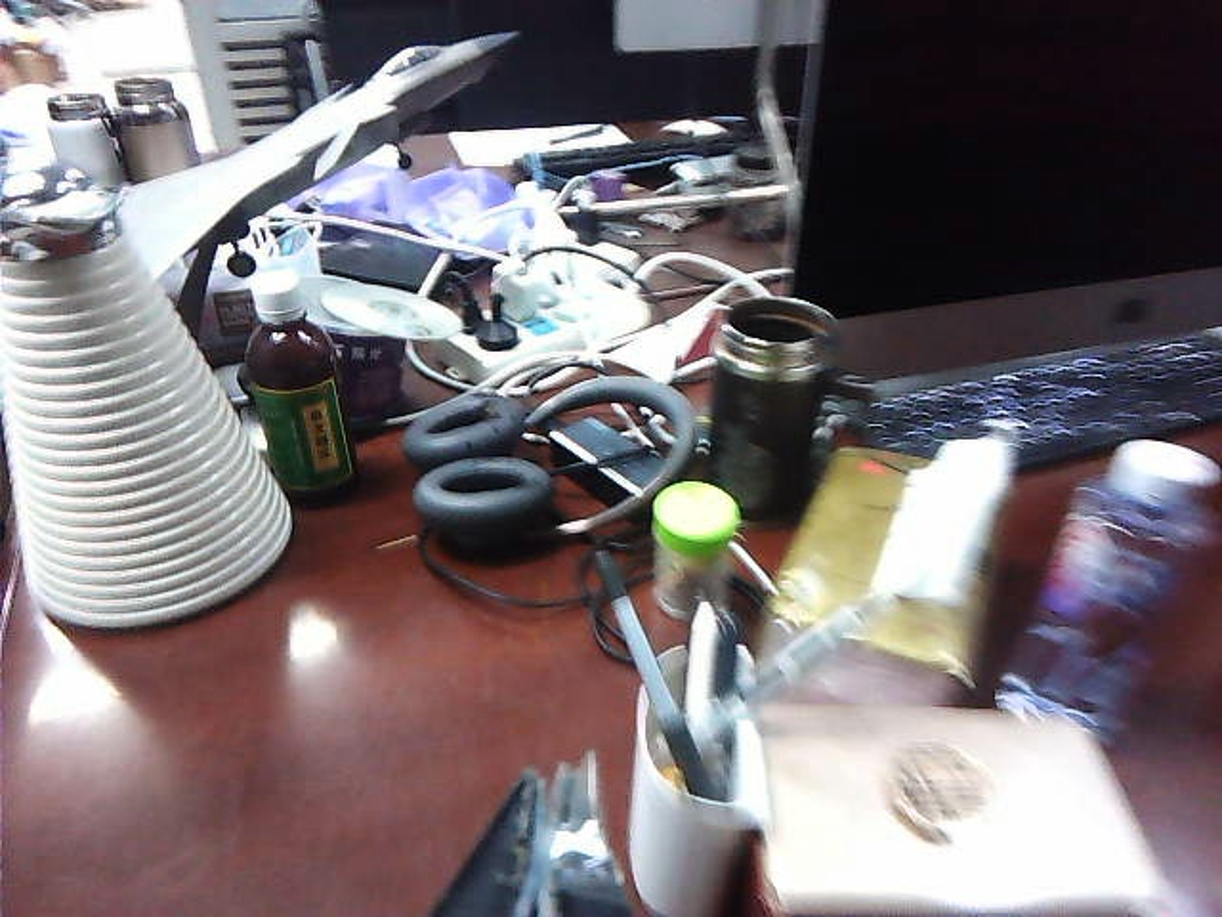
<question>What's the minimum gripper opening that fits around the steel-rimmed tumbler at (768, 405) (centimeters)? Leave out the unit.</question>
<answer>7.5</answer>
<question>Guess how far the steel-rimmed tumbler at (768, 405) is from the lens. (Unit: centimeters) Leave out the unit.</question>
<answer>58.5</answer>
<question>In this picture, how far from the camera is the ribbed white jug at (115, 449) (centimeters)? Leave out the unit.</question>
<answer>52.1</answer>
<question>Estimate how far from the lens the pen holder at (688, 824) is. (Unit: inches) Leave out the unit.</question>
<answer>14.5</answer>
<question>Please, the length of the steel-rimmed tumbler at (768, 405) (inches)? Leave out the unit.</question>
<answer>6.4</answer>
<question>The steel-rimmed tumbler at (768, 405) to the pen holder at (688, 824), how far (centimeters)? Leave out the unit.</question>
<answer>29.7</answer>
